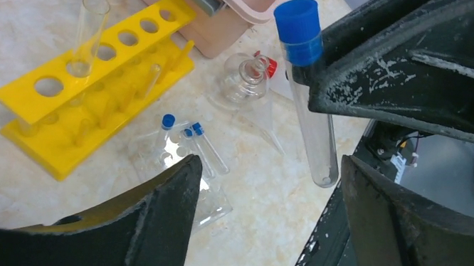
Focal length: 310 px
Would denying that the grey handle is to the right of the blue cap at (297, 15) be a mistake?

no

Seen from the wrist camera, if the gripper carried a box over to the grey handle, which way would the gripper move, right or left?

left

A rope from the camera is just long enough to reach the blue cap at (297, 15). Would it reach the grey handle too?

no

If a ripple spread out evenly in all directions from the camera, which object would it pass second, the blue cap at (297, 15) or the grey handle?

the grey handle

